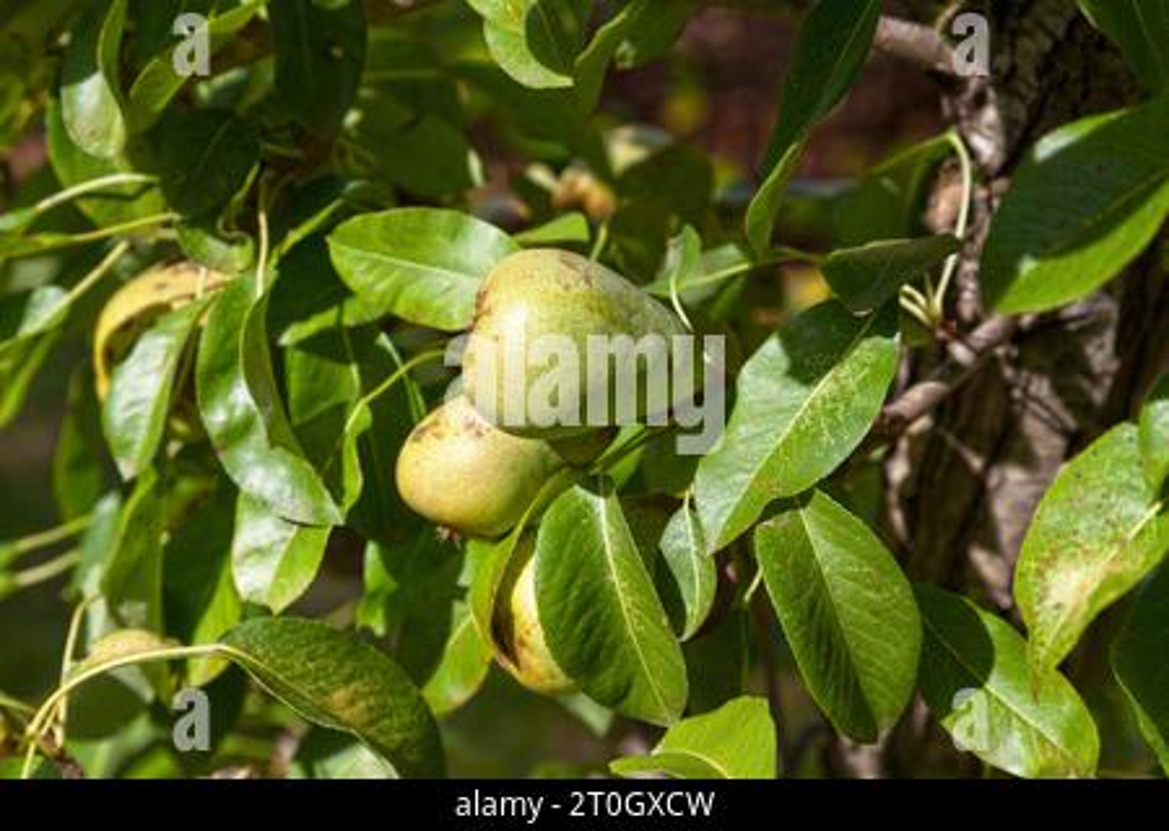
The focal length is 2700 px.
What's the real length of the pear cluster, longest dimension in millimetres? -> 140 millimetres
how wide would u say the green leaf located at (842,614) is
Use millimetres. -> 43 millimetres
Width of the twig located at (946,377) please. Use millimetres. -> 10 millimetres
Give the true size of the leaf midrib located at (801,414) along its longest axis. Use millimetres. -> 88 millimetres
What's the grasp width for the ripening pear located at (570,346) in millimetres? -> 59 millimetres
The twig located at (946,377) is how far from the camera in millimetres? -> 998 millimetres
